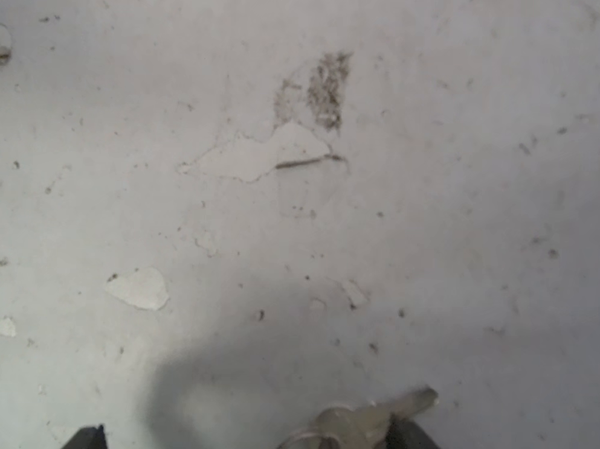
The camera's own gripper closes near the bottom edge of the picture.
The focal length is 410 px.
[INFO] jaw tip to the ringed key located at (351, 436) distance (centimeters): 2.8
